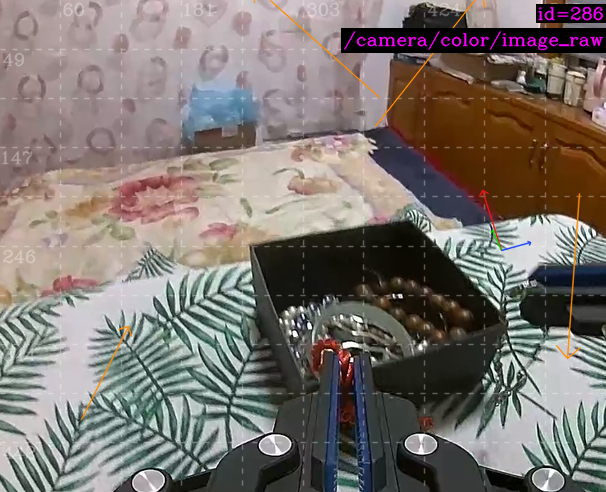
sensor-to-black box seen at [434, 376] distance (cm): 21
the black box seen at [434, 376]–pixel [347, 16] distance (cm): 213
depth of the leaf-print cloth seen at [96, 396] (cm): 24
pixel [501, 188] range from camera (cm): 157
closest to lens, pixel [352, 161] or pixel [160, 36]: pixel [352, 161]
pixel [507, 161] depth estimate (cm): 150
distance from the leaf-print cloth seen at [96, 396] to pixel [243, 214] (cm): 82
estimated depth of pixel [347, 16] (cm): 190
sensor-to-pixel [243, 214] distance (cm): 104
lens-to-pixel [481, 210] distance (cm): 103
